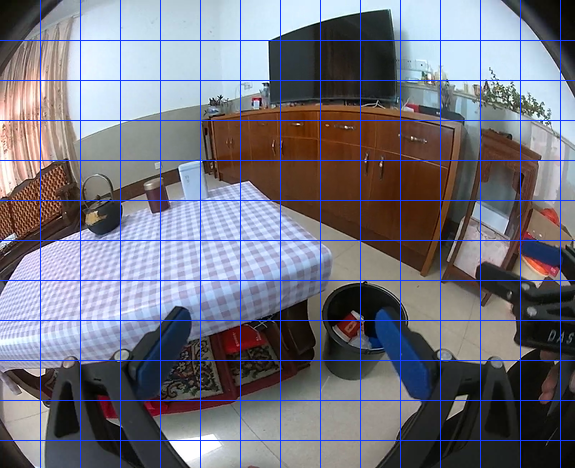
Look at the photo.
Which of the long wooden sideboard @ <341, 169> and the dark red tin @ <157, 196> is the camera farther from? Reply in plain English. Comparing the dark red tin @ <157, 196> and the long wooden sideboard @ <341, 169>, the more distant object is the long wooden sideboard.
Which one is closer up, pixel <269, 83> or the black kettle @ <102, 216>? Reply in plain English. Of pixel <269, 83> and the black kettle @ <102, 216>, the one in front from the camera's view is the black kettle @ <102, 216>.
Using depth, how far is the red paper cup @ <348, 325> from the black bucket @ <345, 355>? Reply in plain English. The segment joining the red paper cup @ <348, 325> and the black bucket @ <345, 355> has a length of 109 millimetres.
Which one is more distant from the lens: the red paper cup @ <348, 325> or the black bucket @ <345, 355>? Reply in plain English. Of the red paper cup @ <348, 325> and the black bucket @ <345, 355>, the more distant from the viewpoint is the red paper cup.
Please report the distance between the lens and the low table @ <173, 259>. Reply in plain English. The distance between the lens and the low table @ <173, 259> is 410 millimetres.
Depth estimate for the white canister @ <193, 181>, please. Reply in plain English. The depth of the white canister @ <193, 181> is 645 millimetres.
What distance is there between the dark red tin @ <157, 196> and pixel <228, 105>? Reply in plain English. The real-world distance between the dark red tin @ <157, 196> and pixel <228, 105> is approximately 2396 millimetres.
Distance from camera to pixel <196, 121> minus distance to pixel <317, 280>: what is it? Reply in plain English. Depth-wise, pixel <196, 121> exceeds pixel <317, 280> by 1959 millimetres.
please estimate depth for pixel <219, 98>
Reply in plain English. Along the camera's viewing axis, pixel <219, 98> is 2177 millimetres out.
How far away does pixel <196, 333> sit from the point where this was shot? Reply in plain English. Pixel <196, 333> appears at a camera distance of 348 millimetres.
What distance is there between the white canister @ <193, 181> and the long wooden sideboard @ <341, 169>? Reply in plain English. The long wooden sideboard @ <341, 169> lies at a distance from the white canister @ <193, 181> of about 823 millimetres.
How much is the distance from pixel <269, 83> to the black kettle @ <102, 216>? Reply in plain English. The estimated distance from the black kettle @ <102, 216> to pixel <269, 83> is 1796 millimetres.
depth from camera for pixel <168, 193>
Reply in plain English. The distance from the camera to pixel <168, 193> is 2259 millimetres.
